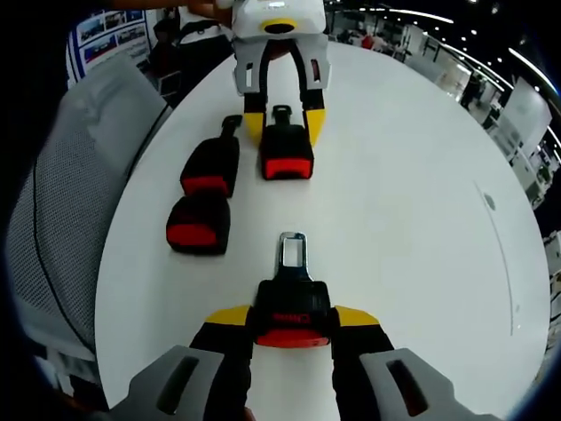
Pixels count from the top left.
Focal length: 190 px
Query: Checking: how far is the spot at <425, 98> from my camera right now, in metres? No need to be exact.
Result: ~0.44 m
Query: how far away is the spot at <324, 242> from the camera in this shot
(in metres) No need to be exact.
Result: ~0.17 m
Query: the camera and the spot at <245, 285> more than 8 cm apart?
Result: yep
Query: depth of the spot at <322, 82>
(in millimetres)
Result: ~166 mm
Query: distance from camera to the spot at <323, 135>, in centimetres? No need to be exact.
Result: ~25 cm
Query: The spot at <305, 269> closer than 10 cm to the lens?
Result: nope
